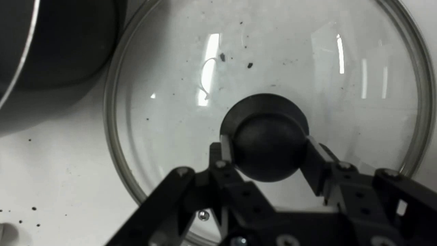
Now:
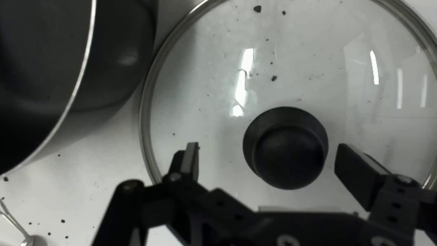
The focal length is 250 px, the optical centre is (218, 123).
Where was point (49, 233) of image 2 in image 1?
[20, 221]
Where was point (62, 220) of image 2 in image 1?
[33, 208]
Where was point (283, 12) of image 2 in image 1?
out of view
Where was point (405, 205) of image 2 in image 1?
on the gripper
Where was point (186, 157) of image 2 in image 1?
on the gripper
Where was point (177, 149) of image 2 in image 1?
[150, 134]
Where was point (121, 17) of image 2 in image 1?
out of view
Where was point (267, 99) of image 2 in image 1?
[241, 84]
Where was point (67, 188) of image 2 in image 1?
[38, 174]
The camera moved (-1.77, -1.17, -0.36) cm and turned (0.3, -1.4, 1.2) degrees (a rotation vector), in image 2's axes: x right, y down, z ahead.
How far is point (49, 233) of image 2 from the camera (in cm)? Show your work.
Same point in image 1: (20, 221)
Lens distortion: small
Without the rotation = (20, 221) rotated by (-0.3, 1.4, -1.2) degrees = (31, 225)
Parallax in x = 31 - 49 = -18 px
Pixels from centre = 31 - 218 = -187 px
Depth = (focal length × move right - pixels from centre × move ahead) / parallax = (250 × (-1.77) - (-187) × (-0.36)) / (-18) = (-442.5 - 67.32) / (-18) = -509.82 / (-18) = 28.3 cm
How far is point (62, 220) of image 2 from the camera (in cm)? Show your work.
Same point in image 1: (33, 208)
Lens distortion: small
Without the rotation = (33, 208) rotated by (-0.3, 1.4, -1.2) degrees = (44, 212)
Parallax in x = 44 - 62 = -18 px
Pixels from centre = 44 - 218 = -174 px
Depth = (focal length × move right - pixels from centre × move ahead) / parallax = (250 × (-1.77) - (-174) × (-0.36)) / (-18) = (-442.5 - 62.64) / (-18) = -505.14 / (-18) = 28.1 cm
